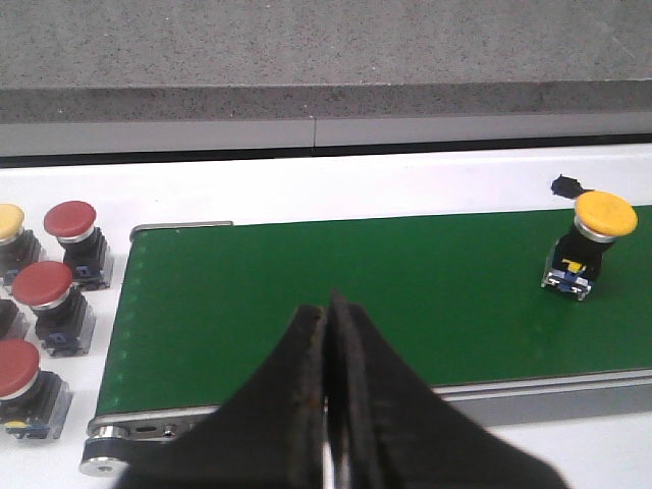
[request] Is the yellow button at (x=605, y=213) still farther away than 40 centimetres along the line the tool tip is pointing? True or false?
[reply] false
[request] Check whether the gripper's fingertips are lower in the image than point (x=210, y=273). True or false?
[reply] true
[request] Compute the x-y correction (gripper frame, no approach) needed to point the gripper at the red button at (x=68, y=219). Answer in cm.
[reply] 20 left, then 6 down
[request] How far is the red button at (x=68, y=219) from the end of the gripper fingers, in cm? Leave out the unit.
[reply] 34
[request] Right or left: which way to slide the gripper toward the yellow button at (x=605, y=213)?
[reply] right
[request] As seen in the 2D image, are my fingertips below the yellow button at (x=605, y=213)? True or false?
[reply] true
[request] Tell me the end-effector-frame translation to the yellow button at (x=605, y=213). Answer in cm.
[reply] 19 right, then 4 down, then 23 forward
